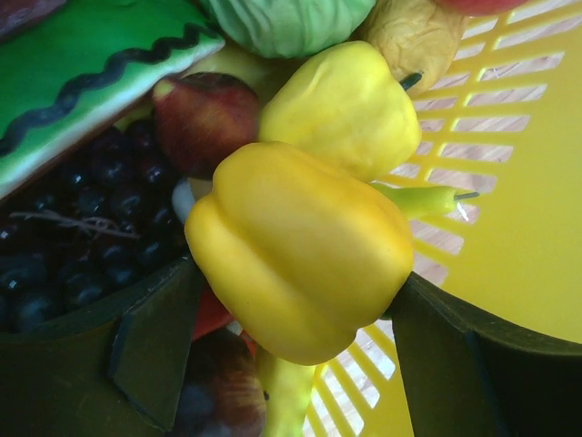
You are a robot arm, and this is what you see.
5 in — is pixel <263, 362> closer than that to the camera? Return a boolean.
false
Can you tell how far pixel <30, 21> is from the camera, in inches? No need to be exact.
4 in
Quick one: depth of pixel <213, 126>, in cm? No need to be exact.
15 cm
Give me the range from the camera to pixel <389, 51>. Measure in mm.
182 mm
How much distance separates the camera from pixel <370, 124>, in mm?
166 mm
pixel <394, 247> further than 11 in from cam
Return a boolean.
false
